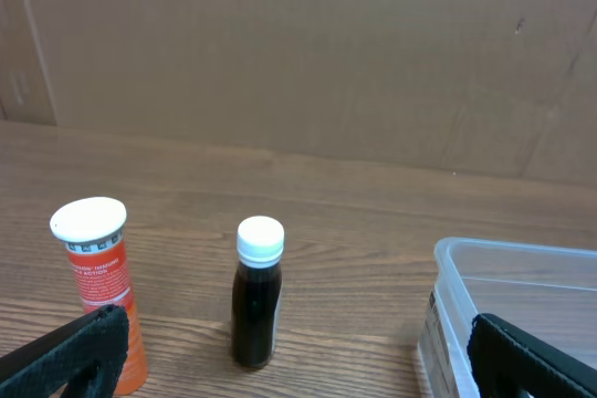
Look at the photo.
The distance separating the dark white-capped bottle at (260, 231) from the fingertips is 5 inches.
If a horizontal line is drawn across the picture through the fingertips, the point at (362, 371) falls below it.
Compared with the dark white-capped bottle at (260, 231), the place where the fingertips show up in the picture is lower.
